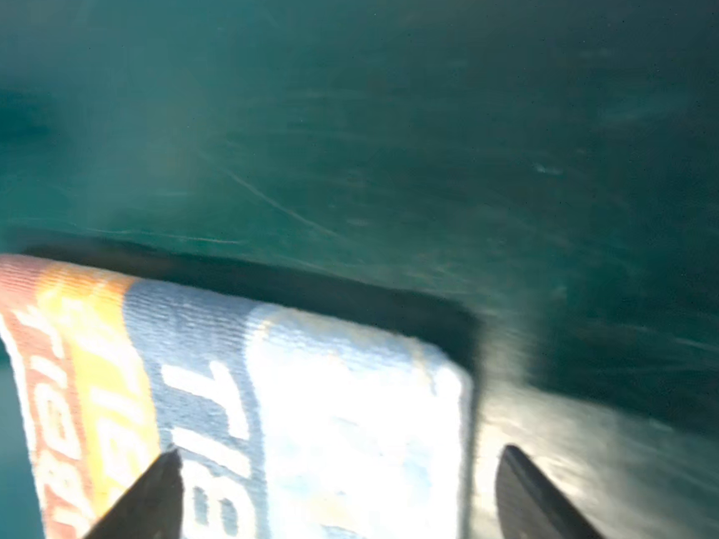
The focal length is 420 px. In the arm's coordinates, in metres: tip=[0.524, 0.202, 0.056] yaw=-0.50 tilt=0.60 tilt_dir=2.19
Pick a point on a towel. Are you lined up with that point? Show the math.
Towel: at (312, 411)
Going straight down, the gripper lands at: (369, 418)
Error right in the picture ≈ -0.018 m
Error up in the picture ≈ -0.004 m
Picture right, in the arm's axes = (cos(yaw), sin(yaw)) = (cos(-0.50), sin(-0.50)) = (0.878, -0.479)
Picture up, in the arm's axes = (-sin(yaw), cos(yaw)) = (0.479, 0.878)
Move = error right × picture right + error up × picture up = -0.018 × (0.878, -0.479) + (-0.004) × (0.479, 0.878) = (-0.018, 0.005) m
Goal = tip + move = (0.524, 0.202) + (-0.018, 0.005) = (0.506, 0.207) m
Distance to move = √((-0.018)² + 0.005²) = 0.019 m
Lined up (within 0.02 m)? 0.019 < 0.02, so yes
